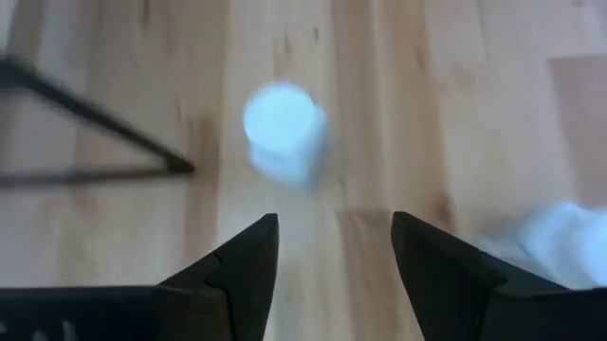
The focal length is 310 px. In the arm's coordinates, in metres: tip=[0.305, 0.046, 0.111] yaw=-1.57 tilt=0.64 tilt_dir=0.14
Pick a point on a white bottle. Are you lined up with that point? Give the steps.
White bottle: pixel (555, 244)
Spot straight below the gripper: (337, 246)
Gap right in the image ~ 0.140 m
Gap up in the image ~ -0.001 m
Image right, in the arm's axes = (cos(yaw), sin(yaw)) = (cos(-1.57), sin(-1.57)) = (0.001, -1.000)
Image up, in the arm's axes = (-sin(yaw), cos(yaw)) = (1.000, 0.001)
Move = gap right * image right + gap up * image up = 0.140 * (0.001, -1.000) + (-0.001) * (1.000, 0.001) = (-0.001, -0.140) m
New position = tip + move = (0.305, 0.046) + (-0.001, -0.140) = (0.304, -0.094) m
Distance to move = sqrt((-0.001)**2 + (-0.140)**2) = 0.140 m
Lined up (within 0.02 m)? 0.140 >= 0.02, so no
